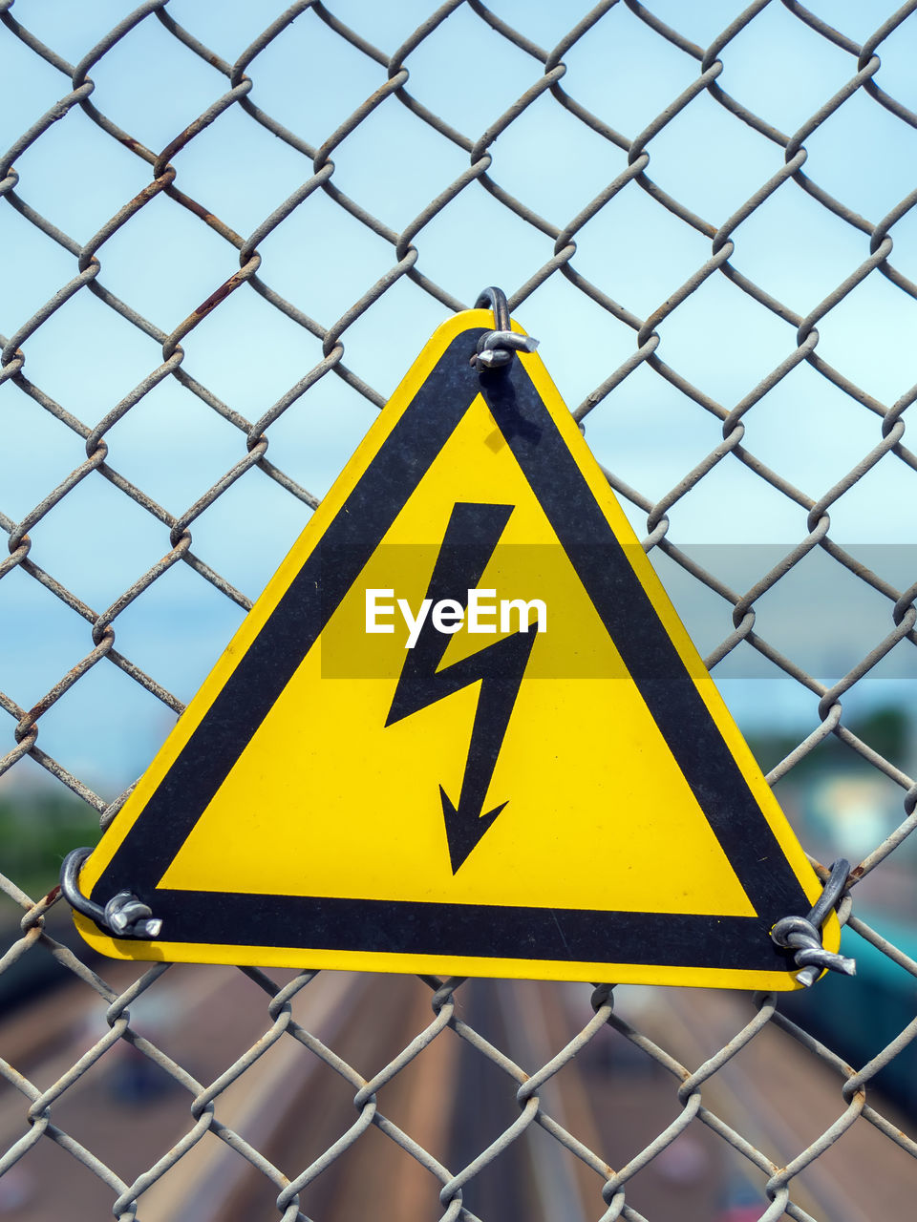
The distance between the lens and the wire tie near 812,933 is 33 centimetres.
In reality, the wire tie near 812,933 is 2 centimetres wide.
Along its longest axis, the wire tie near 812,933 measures 4 centimetres.
